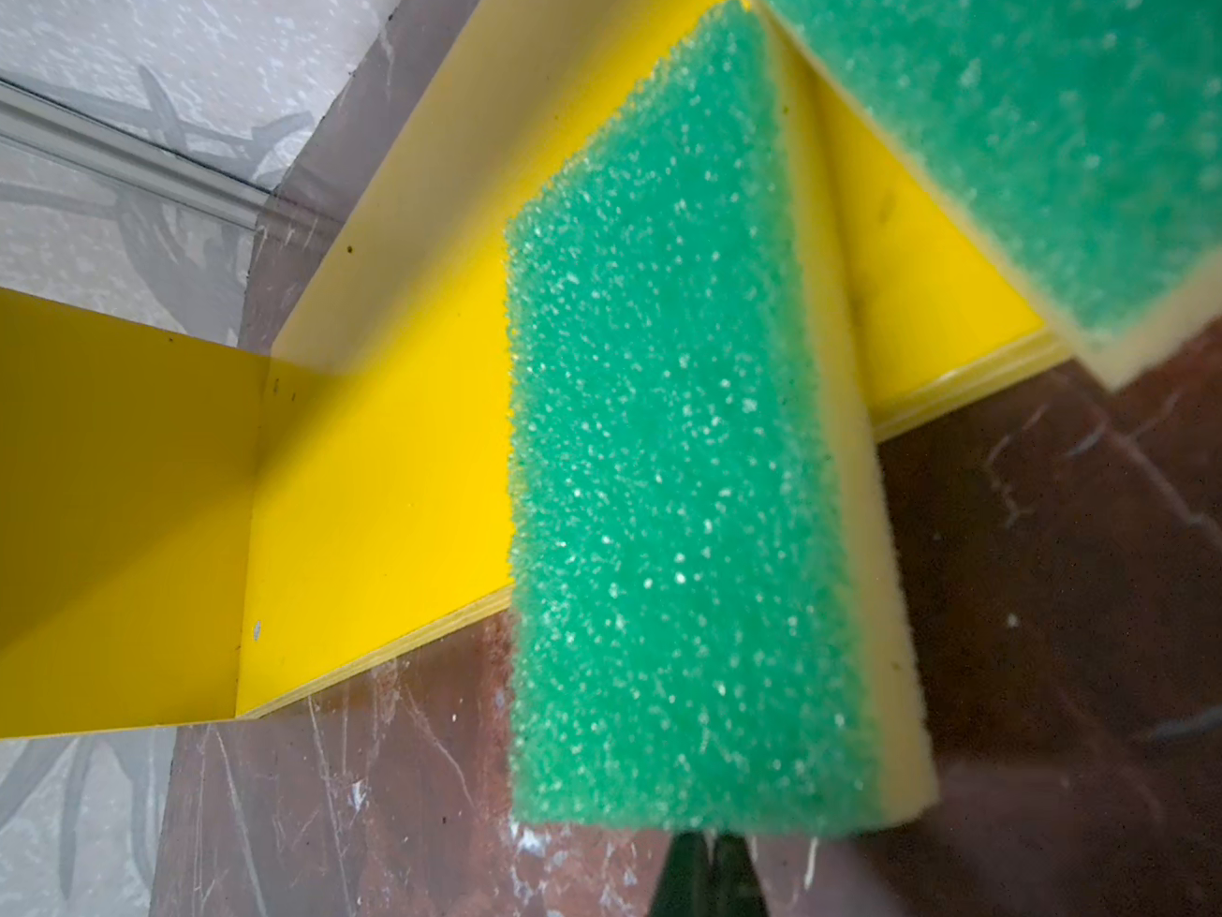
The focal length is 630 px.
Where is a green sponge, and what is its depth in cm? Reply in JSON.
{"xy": [718, 701], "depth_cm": 8.3}
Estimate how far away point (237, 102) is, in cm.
47.5
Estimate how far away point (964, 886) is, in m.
0.089
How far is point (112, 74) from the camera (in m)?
0.453
